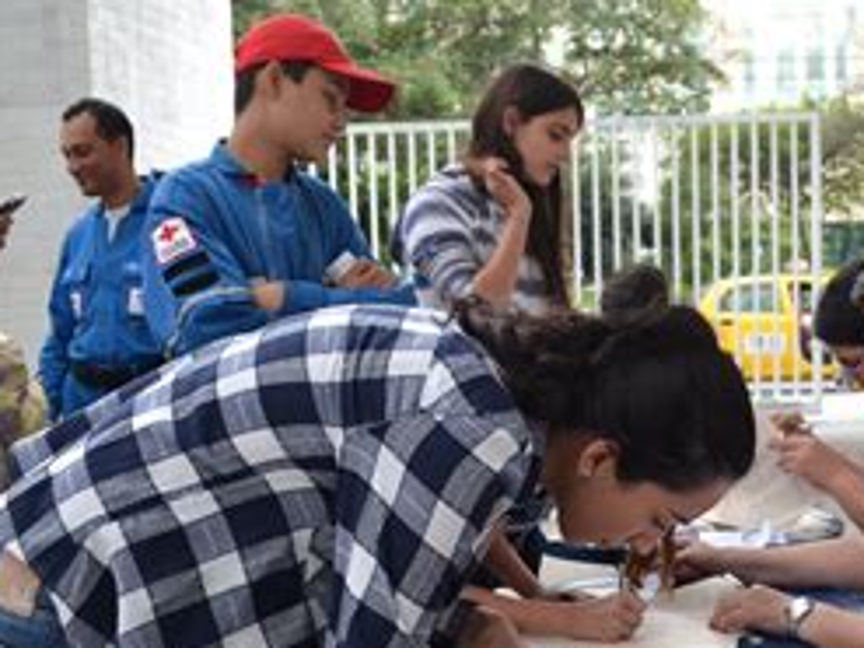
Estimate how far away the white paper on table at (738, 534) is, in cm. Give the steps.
Edge pixels: (690, 532), (774, 535)
Real size ≈ 17.1 cm
Size in pixels = √((774 − 690)² + (535 − 532)²) = 84 px
Focal length ≈ 1580 px
Distance from the camera = focal length × real size / size in pixels = 1580 × 17.1 / 84 = 321.6 cm
